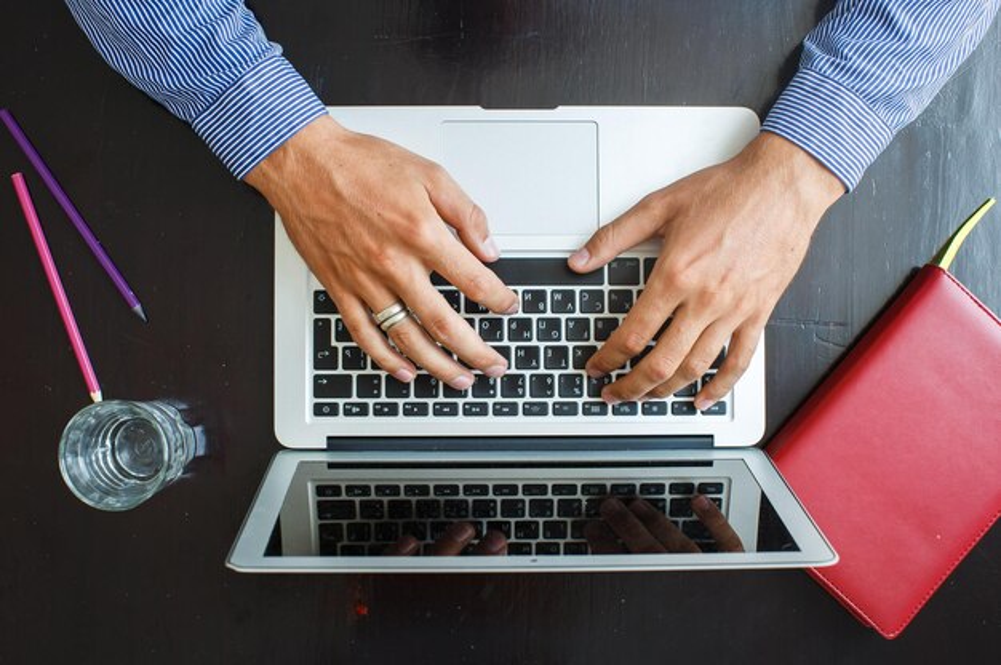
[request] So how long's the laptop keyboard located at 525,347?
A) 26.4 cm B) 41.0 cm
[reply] A) 26.4 cm
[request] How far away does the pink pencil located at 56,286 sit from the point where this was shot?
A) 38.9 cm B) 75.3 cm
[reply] B) 75.3 cm
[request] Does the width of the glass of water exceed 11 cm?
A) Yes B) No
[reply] B) No
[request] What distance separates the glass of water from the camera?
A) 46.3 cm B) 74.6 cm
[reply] B) 74.6 cm
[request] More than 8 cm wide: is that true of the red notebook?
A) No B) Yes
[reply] B) Yes
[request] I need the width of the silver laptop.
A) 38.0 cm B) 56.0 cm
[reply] A) 38.0 cm
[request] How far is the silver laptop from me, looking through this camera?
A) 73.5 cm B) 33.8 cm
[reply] A) 73.5 cm
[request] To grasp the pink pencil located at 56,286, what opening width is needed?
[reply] 0.7 cm
